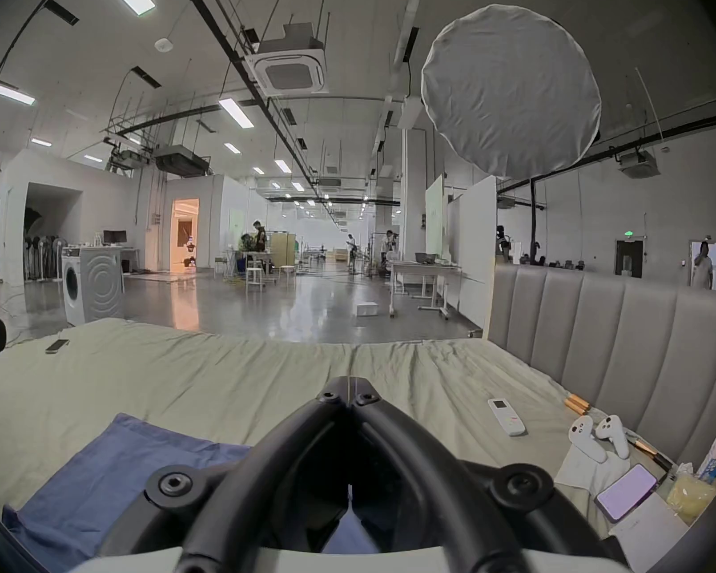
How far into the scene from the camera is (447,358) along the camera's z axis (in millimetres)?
879

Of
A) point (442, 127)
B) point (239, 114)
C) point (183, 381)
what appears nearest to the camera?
point (183, 381)

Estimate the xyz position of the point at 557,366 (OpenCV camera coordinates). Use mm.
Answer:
(623, 260, 609)

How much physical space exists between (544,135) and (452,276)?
309.6 cm

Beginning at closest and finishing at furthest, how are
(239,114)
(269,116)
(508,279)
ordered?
(508,279) → (239,114) → (269,116)

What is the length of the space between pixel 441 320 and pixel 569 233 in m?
7.479

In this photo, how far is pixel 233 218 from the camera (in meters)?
6.903

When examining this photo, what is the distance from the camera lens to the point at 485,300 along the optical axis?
2.604m

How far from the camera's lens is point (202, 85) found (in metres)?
3.710

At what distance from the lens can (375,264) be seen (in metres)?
7.270

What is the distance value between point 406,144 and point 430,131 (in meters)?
0.824

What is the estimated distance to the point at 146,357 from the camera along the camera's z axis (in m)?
0.644

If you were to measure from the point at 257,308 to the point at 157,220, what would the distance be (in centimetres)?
559.3

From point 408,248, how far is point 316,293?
98.27 inches

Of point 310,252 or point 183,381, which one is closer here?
point 183,381

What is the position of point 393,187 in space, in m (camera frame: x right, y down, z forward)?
(1.116, -3.053, 7.420)

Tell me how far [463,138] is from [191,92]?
6548mm

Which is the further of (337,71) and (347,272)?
(347,272)

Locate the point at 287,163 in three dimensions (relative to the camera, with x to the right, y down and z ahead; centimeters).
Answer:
(-217.9, -382.1, 705.8)

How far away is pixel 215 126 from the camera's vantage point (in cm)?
558.6

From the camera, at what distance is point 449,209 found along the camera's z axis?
13.294 ft

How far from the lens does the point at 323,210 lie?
7377 millimetres

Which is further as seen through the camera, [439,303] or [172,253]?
[172,253]
